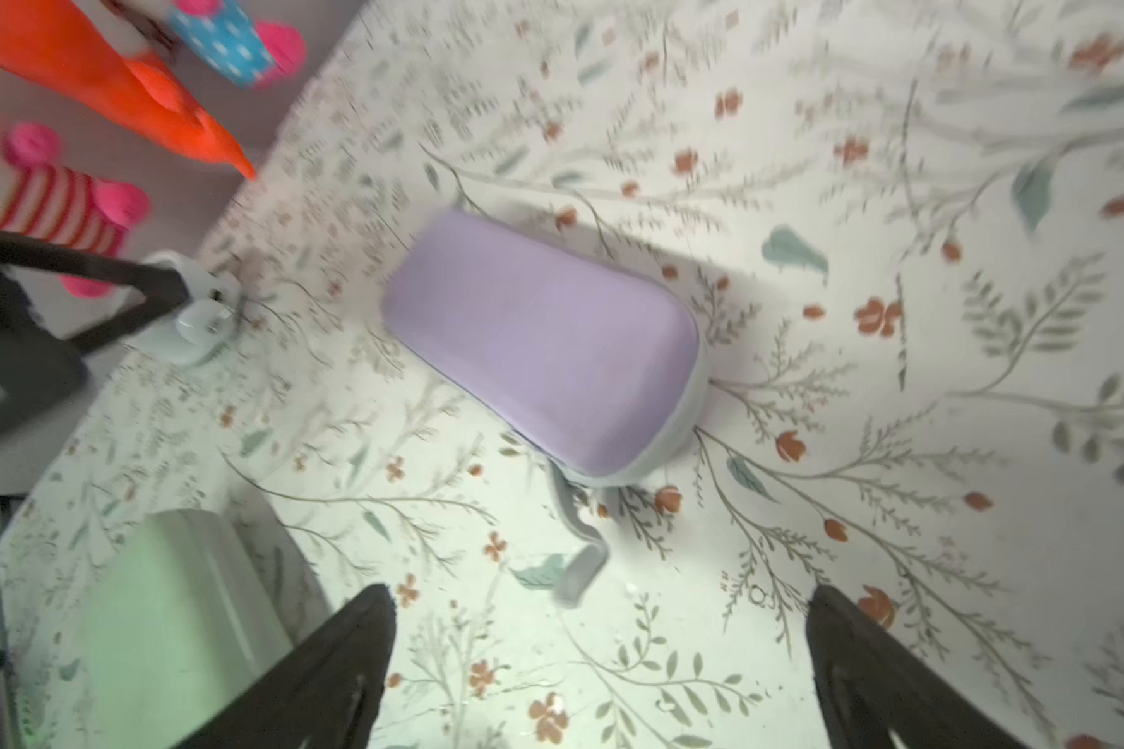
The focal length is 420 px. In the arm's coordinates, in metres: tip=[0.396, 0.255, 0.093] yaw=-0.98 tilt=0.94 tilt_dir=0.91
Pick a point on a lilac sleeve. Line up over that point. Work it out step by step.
Lilac sleeve: pixel (537, 348)
Going straight down, the gripper lands at: (687, 595)
Error right in the picture: about -0.047 m
Error up in the picture: about 0.087 m
Picture right, in the arm's axes = (cos(yaw), sin(yaw)) = (cos(-0.98), sin(-0.98)) = (0.557, -0.830)
Picture up, in the arm's axes = (-sin(yaw), cos(yaw)) = (0.830, 0.557)
Move = error right * picture right + error up * picture up = -0.047 * (0.557, -0.830) + 0.087 * (0.830, 0.557) = (0.046, 0.087) m
New position = tip + move = (0.396, 0.255) + (0.046, 0.087) = (0.442, 0.342) m
Length of the move = sqrt(0.046^2 + 0.087^2) = 0.098 m
Lined up already (within 0.02 m)? 0.098 >= 0.02, so no
